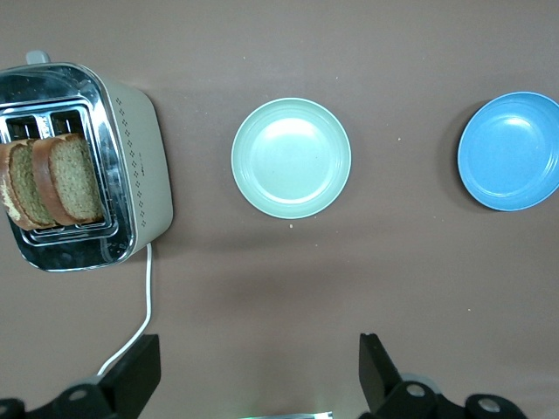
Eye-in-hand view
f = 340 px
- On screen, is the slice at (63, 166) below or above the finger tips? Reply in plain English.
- In the image, the slice at (63, 166) is above the finger tips.
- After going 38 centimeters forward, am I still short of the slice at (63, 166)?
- No.
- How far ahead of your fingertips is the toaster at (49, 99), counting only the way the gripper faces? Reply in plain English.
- Measured along the approach axis, the fingertips are short of the toaster at (49, 99) by 23.7 centimeters.
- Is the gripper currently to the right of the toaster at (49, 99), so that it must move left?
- Yes.
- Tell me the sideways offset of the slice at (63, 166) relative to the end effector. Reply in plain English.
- Lining my fingers up with the slice at (63, 166) takes a sideways move of 23.6 centimeters left.
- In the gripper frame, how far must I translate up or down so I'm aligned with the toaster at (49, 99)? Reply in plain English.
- The up/down offset of the toaster at (49, 99) from the tool axis, in the gripper's own frame, is 17.2 centimeters up.
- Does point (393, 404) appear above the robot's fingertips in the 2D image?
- No.
